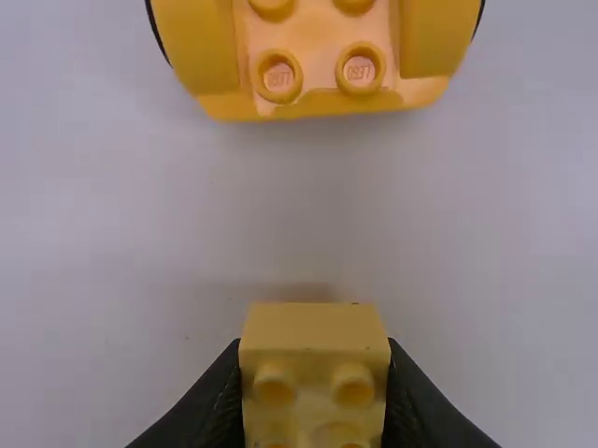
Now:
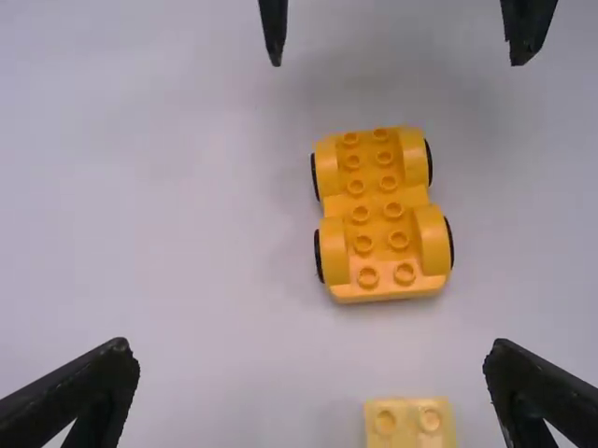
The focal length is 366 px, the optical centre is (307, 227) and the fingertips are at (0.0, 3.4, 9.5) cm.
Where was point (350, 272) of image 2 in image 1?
[241, 62]
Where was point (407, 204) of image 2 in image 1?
out of view
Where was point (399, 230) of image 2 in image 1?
out of view
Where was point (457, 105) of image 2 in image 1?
out of view
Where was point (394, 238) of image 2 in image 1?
out of view
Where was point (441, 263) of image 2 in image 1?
[445, 48]
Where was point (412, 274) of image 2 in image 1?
[376, 73]
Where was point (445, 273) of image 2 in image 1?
[449, 73]
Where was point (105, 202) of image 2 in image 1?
out of view
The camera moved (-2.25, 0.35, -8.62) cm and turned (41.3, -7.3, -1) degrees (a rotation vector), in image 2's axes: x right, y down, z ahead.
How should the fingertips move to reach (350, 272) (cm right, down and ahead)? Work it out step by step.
Match in image 1: (241, 62)
Lens distortion: small
With the camera's turn undone = (241, 62) rotated by (-41.3, 7.3, 1) degrees = (293, 339)
Parallax in y = 339 - 272 = 67 px
Pixels from centre = 339 - 227 = 112 px
Depth = (focal length * move down - pixels from centre * move ahead) / parallax = (366 * 0.35 - 112 * (-8.62)) / 67 = (128.1 - (-965.44)) / 67 = 1093.54 / 67 = 16.3 cm
Right of the camera = (x - centre x) * depth / focal length = (350 - 307) * 16.3 / 366 = 1.9 cm
Down from the camera = (y - centre y) * depth / focal length = (272 - 227) * 16.3 / 366 = 2.0 cm
From the fingertips = (right, down, depth) - fingertips = (1.9, 2.0, 16.3) - (0.0, 3.4, 9.5) = (1.9, -1.4, 6.8) cm
Between the fingers? no
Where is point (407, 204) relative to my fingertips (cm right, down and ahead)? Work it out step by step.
Match in image 1: out of view, so can't triangulate
Depth: about 17.5 cm
Right of the camera = (x - centre x) * depth / focal length = (407 - 307) * 17.5 / 366 = 4.8 cm
Down from the camera = (y - centre y) * depth / focal length = (204 - 227) * 17.5 / 366 = -1.1 cm
From the fingertips = (right, down, depth) - fingertips = (4.8, -1.1, 17.5) - (0.0, 3.4, 9.5) = (4.8, -4.5, 8.0) cm
Between the fingers? no
